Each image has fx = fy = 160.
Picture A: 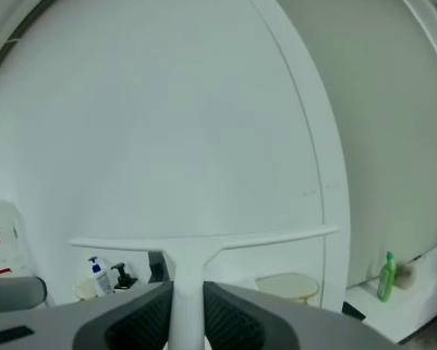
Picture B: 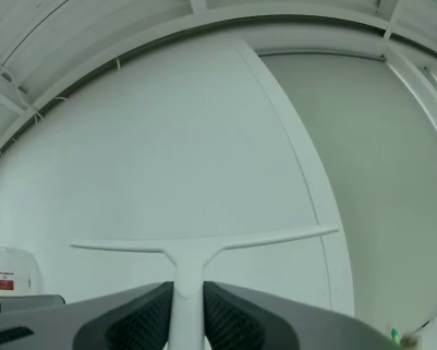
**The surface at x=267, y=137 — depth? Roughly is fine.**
66 cm.

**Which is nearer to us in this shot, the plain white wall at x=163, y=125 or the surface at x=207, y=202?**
The surface at x=207, y=202.

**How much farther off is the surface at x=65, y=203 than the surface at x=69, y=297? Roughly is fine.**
The gap is 21 cm.

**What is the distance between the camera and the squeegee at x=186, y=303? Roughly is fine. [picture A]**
8 cm from the camera.

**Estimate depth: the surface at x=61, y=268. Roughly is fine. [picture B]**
I'd estimate 50 cm.

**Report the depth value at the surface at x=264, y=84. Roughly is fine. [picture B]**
Its depth is about 79 cm.

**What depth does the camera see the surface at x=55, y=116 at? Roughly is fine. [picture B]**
About 104 cm.

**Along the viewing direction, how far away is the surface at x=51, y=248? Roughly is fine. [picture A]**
The depth is 49 cm.

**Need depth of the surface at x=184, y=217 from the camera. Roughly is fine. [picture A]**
It's roughly 47 cm from the lens.

